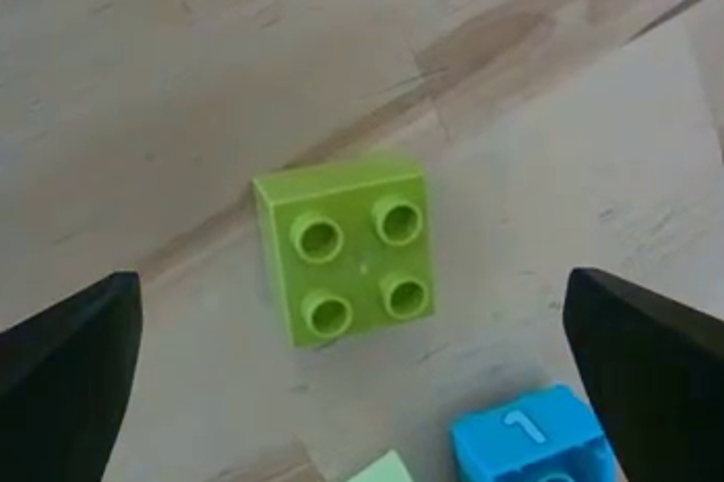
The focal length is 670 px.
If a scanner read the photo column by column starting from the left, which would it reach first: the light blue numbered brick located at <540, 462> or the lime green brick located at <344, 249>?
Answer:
the lime green brick
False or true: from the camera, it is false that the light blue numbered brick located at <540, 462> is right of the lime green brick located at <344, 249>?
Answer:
false
